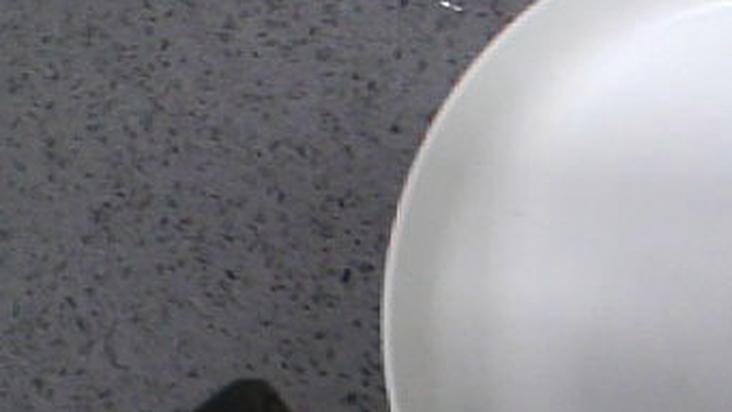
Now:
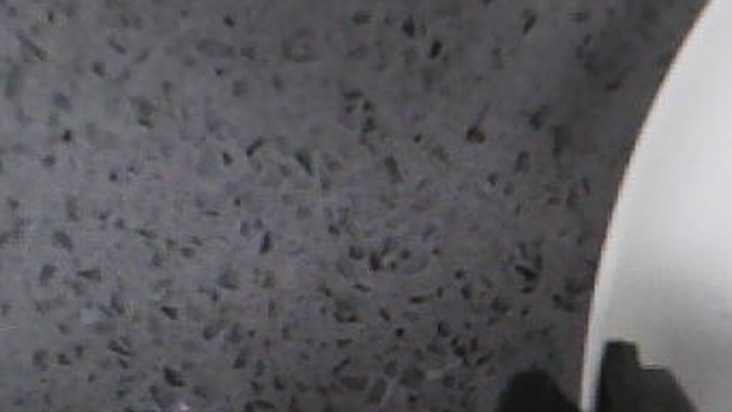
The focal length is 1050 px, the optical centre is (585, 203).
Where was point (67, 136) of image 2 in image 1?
[175, 147]
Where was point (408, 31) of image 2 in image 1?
[356, 75]
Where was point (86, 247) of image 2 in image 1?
[184, 205]
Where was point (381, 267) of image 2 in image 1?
[343, 203]
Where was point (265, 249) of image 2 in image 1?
[279, 198]
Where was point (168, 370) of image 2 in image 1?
[227, 267]
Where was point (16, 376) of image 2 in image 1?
[147, 276]
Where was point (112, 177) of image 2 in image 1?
[198, 166]
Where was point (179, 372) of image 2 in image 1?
[233, 268]
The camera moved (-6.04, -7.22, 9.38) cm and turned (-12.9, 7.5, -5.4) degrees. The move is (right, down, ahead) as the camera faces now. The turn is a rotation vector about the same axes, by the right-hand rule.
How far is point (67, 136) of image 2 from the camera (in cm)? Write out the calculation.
Match in image 1: (175, 147)
Lens distortion: small
Without the rotation = (175, 147) rotated by (12.9, -7.5, 5.4) degrees = (4, -159)
Disparity in y = -159 - 136 = -295 px
Pixels from centre = -159 - 203 = -362 px
Depth = (focal length × move down - pixels from centre × move ahead) / disparity = (1050 × (-7.22) - (-362) × 9.38) / (-295) = (-7581 - (-3395.56)) / (-295) = -4185.44 / (-295) = 14.2 cm
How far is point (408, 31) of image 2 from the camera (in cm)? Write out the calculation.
Match in image 1: (356, 75)
Lens distortion: small
Without the rotation = (356, 75) rotated by (12.9, -7.5, 5.4) degrees = (215, -217)
Disparity in y = -217 - 31 = -248 px
Pixels from centre = -217 - 203 = -420 px
Depth = (focal length × move down - pixels from centre × move ahead) / disparity = (1050 × (-7.22) - (-420) × 9.38) / (-248) = (-7581 - (-3939.6)) / (-248) = -3641.4 / (-248) = 14.7 cm
